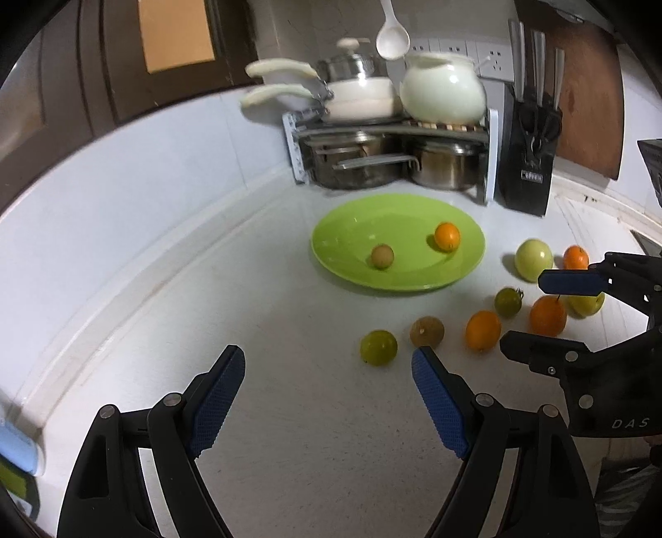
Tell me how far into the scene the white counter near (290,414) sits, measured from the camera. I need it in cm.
It's 17.6 centimetres away.
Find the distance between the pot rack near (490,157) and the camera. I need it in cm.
Maybe 30.3 centimetres.
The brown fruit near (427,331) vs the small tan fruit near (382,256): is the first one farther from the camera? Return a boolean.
false
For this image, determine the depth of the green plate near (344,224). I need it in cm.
Somewhere near 35.9 centimetres.
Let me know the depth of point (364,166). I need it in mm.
The depth is 399 millimetres.
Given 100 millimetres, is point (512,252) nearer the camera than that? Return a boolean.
false
